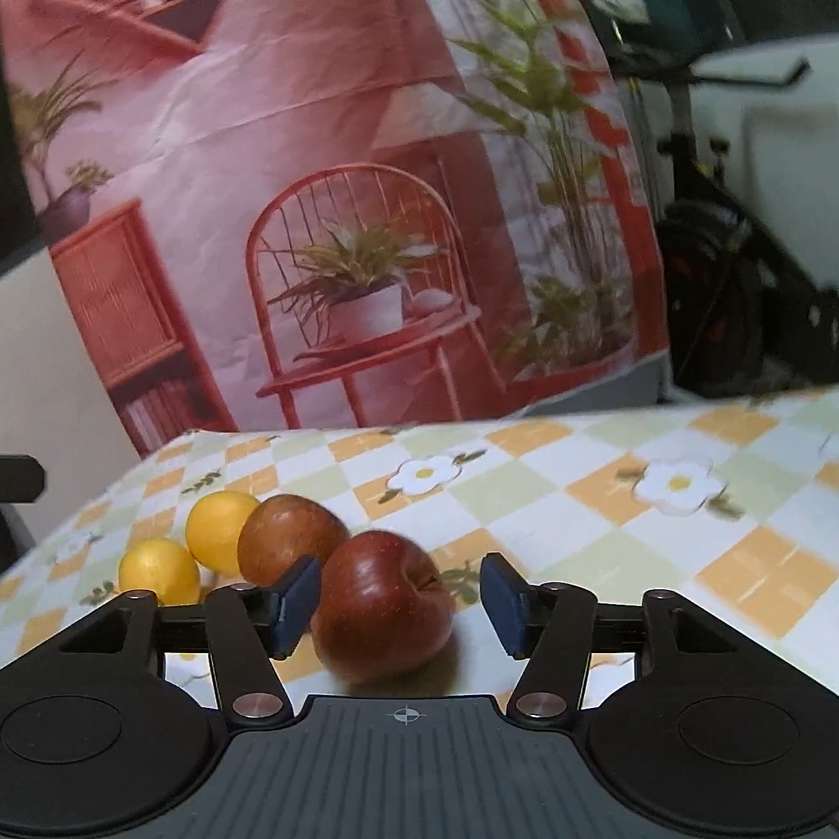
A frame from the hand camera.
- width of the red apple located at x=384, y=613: 5.8cm.
